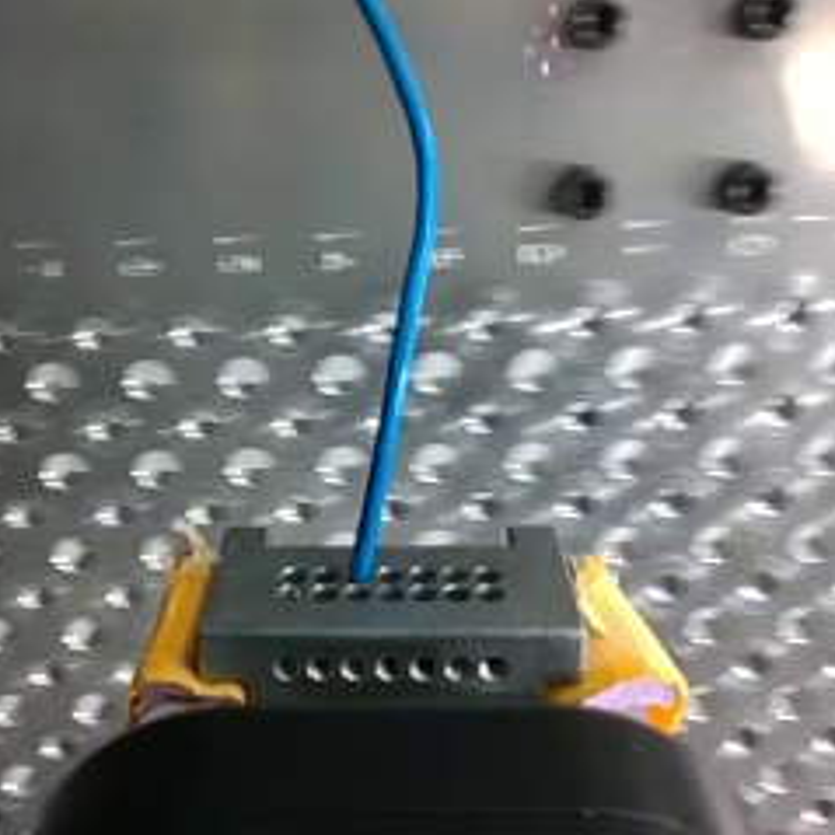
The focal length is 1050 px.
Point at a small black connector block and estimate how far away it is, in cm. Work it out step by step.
Position in the image: (455, 634)
Edges: (204, 616), (578, 616)
Size in pixels = 578 − 204 = 374 px
Actual size ≈ 4.1 cm
Distance = focal length × actual size ÷ size in pixels = 1050 × 4.1 ÷ 374 = 11.5 cm
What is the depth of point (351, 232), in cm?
20.6
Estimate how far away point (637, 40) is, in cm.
19.1
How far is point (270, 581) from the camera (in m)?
0.12
